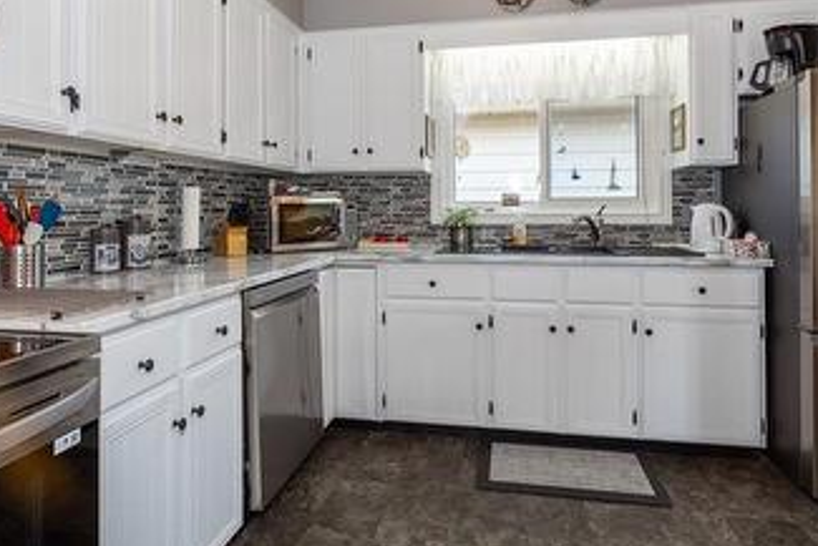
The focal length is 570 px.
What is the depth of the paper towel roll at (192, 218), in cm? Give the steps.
Opposite edges: (191, 185), (190, 251)
Real size ≈ 28.7 cm
Apparent size = √((191 - 190)² + (251 - 185)²) = 66 px
Distance = focal length × real size / apparent size = 570 × 28.7 / 66 = 247.9 cm
